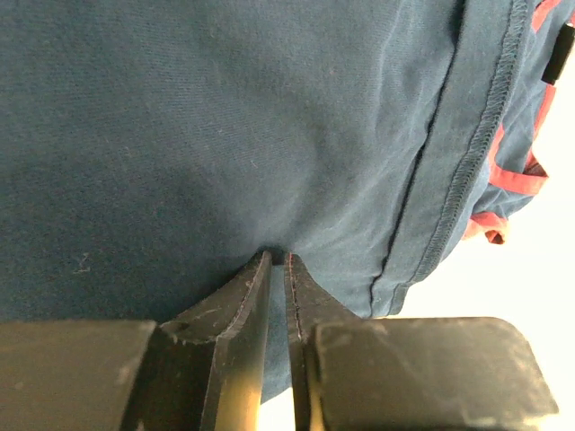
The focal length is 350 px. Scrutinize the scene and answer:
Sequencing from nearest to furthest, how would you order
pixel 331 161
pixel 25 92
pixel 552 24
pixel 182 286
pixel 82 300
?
pixel 25 92, pixel 82 300, pixel 182 286, pixel 331 161, pixel 552 24

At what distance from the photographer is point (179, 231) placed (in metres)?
0.104

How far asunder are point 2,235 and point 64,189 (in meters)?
0.015

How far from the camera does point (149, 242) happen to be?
10.0cm

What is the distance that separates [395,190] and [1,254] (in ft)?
0.559

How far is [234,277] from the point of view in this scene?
0.393ft

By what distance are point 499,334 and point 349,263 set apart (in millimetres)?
166

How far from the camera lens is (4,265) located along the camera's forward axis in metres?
0.078

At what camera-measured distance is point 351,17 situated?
0.110m

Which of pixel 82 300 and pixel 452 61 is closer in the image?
pixel 82 300

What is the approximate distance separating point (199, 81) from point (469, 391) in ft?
0.285

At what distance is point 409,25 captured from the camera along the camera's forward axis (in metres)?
0.136

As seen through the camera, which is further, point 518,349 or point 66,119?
point 66,119

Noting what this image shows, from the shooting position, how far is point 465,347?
0.106 ft

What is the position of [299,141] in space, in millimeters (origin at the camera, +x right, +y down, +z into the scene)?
(3, -28, 124)

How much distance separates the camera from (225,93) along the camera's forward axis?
9.6cm

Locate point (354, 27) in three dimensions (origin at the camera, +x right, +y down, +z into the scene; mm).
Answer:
(21, -63, 113)
